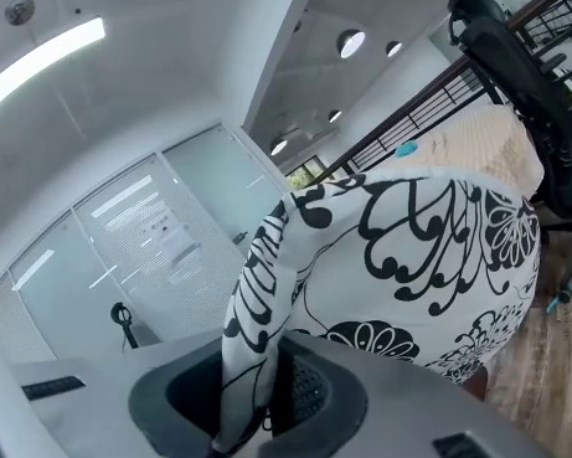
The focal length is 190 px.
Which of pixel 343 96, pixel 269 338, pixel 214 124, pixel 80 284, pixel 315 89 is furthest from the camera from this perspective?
pixel 343 96

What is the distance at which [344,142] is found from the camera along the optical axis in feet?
19.731

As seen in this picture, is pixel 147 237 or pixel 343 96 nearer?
pixel 147 237

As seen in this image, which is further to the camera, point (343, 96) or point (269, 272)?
point (343, 96)

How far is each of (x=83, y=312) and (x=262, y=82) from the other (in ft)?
9.757

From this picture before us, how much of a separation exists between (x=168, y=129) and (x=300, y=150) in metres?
4.484

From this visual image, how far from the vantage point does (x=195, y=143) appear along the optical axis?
2.022 metres

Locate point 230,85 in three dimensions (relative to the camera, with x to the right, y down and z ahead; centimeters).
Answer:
(-61.4, -178.8, 193.7)

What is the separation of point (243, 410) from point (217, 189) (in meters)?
2.168

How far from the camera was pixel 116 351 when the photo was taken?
1109mm

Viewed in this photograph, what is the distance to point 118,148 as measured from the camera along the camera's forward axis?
1.538m

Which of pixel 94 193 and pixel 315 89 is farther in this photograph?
pixel 315 89

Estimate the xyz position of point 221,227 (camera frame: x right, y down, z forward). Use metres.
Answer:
(-0.679, -0.017, 1.901)

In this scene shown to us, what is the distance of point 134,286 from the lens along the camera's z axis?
136.6 cm

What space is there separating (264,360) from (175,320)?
1.910 m

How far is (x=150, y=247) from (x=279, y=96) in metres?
4.089

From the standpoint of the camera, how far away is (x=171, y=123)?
1895 mm

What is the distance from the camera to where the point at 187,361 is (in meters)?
0.056

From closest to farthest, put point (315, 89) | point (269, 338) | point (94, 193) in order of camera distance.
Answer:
point (269, 338) → point (94, 193) → point (315, 89)

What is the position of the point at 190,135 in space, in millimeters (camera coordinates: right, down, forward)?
(-1118, -1158, 1970)

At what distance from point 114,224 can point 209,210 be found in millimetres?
1011

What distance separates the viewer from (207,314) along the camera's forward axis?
5.293 ft

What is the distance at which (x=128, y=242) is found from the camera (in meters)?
1.426
